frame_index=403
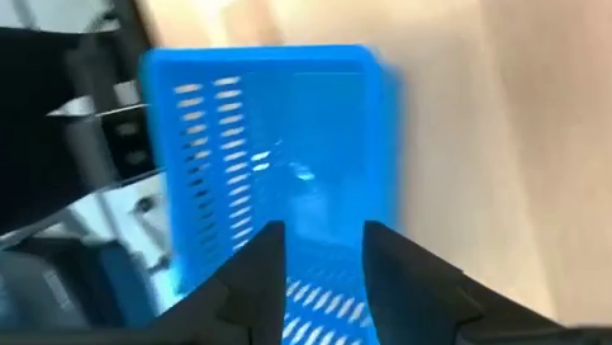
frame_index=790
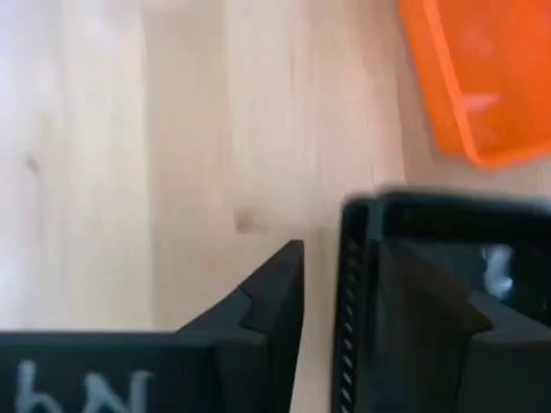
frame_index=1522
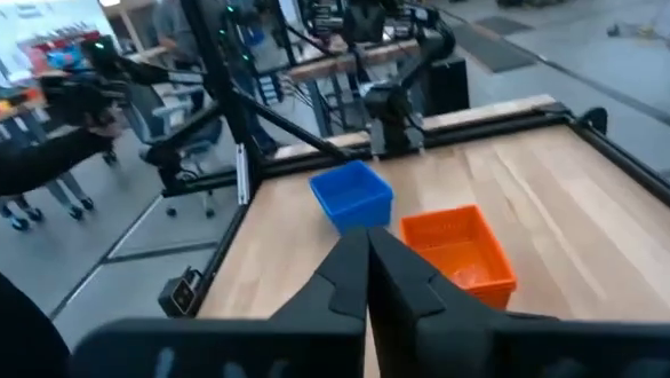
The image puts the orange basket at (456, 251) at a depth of 54.1 cm.
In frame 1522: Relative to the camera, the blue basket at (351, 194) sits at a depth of 77.7 cm.
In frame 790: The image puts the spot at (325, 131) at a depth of 20.3 cm.
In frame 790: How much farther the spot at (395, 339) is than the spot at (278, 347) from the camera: 2.0 cm.
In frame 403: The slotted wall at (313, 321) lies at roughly 23.3 cm from the camera.
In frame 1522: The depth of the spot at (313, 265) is 63.3 cm.
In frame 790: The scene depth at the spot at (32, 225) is 20.9 cm.
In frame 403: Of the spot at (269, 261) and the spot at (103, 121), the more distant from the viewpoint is the spot at (103, 121).
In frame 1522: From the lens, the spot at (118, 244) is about 293.4 cm away.
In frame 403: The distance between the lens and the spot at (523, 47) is 16.1 cm.
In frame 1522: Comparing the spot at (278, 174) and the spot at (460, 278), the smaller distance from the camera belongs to the spot at (460, 278).
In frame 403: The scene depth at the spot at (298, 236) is 25.5 cm.
